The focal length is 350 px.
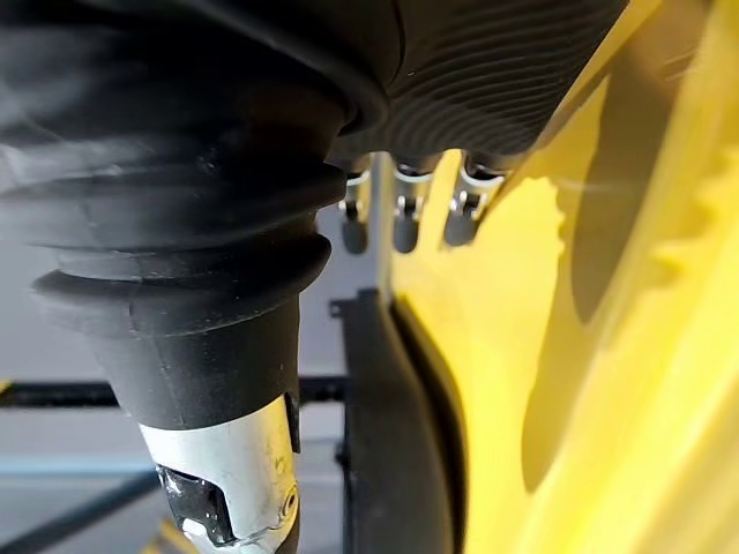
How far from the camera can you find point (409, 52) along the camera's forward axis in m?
0.061

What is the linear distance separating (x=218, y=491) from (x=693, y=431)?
6.10 inches

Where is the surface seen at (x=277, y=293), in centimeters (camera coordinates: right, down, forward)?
(-1.5, 0.0, 6.5)

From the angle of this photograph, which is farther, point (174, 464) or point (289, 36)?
point (174, 464)

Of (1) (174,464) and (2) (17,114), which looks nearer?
(2) (17,114)

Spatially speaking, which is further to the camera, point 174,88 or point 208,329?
point 208,329

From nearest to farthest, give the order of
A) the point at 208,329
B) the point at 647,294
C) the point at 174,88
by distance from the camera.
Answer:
1. the point at 174,88
2. the point at 208,329
3. the point at 647,294

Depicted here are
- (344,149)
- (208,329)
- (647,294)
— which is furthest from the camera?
(647,294)

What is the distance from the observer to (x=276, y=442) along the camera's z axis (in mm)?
88

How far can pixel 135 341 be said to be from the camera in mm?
62

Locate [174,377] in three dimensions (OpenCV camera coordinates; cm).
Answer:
(-3.6, 1.7, 6.8)

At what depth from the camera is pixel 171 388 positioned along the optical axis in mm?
69

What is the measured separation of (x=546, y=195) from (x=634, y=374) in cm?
7.9

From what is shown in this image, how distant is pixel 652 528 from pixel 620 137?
154mm

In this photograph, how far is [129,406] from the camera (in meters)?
0.074

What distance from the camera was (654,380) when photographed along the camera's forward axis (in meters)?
0.132

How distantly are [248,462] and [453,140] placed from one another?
0.305 ft

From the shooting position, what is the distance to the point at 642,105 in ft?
0.360

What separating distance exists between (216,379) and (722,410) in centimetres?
15.7

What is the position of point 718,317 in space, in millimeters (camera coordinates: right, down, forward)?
(114, 8, 110)

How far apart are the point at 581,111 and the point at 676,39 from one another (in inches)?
1.22

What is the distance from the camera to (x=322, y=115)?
2.27 inches

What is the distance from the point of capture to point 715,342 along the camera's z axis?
0.368ft
